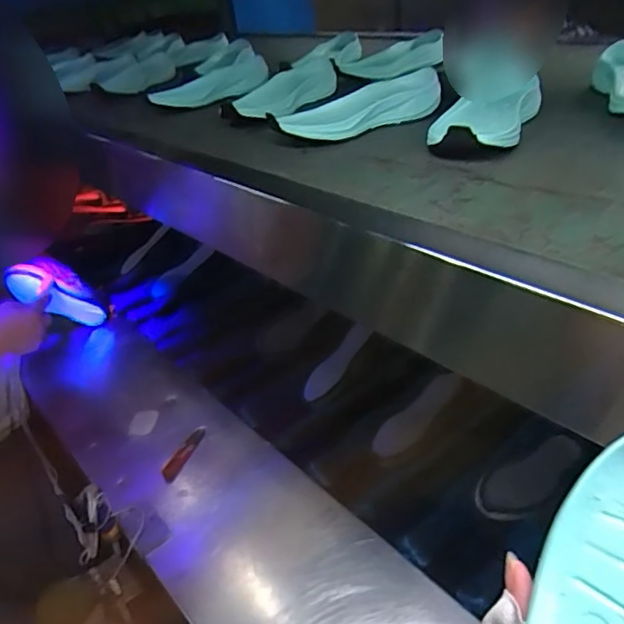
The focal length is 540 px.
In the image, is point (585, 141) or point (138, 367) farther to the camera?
point (138, 367)

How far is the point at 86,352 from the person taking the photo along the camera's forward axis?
1.12m

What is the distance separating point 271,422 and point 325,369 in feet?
0.47

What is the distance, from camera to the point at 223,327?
1.21 m

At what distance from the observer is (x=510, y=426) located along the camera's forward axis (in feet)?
2.58

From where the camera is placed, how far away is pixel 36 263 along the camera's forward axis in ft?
3.44

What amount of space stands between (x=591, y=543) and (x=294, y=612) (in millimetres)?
455

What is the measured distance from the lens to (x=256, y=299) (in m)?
1.24

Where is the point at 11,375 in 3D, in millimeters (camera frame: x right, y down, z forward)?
(-546, 116, 979)

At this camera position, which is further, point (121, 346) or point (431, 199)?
point (121, 346)

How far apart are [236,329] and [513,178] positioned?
789 millimetres

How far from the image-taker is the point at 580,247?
1.274 feet

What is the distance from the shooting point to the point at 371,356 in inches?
39.56

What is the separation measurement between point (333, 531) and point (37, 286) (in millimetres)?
743

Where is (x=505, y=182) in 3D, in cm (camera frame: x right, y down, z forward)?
(17.4, -11.6, 50.5)

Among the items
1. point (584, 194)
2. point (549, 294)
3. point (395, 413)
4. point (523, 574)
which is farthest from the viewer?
point (395, 413)

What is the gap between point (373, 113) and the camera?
2.215 feet

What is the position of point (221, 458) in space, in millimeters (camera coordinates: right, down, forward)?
(-136, 221, 802)

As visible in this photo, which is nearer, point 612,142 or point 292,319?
point 612,142

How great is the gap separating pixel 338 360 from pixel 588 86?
0.55 m

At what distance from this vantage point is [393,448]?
2.711ft

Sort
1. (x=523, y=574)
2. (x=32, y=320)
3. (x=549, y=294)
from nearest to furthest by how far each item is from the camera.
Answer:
1. (x=523, y=574)
2. (x=549, y=294)
3. (x=32, y=320)

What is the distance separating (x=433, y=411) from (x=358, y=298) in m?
0.44
